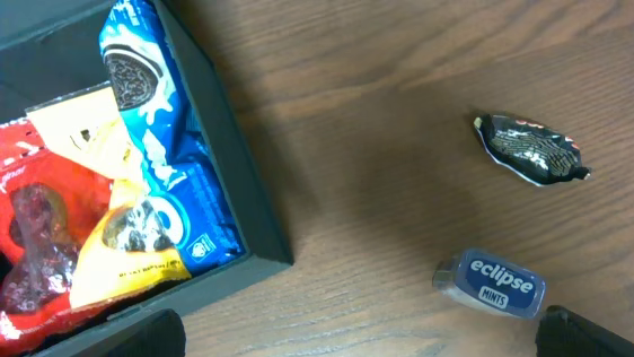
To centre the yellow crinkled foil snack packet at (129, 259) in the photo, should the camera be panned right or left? left
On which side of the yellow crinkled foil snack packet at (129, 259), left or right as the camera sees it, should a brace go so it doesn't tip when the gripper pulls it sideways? right
